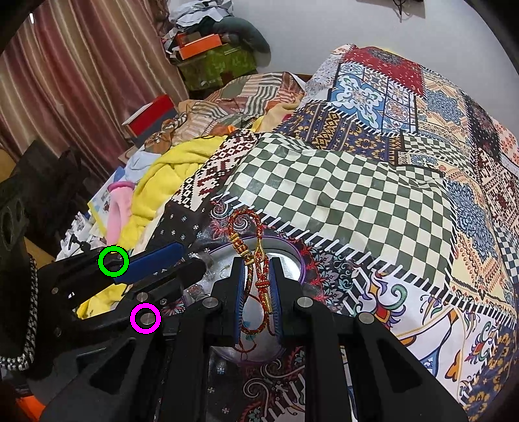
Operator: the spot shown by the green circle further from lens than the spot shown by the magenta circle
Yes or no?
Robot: Yes.
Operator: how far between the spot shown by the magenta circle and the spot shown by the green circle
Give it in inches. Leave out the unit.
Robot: 3.1
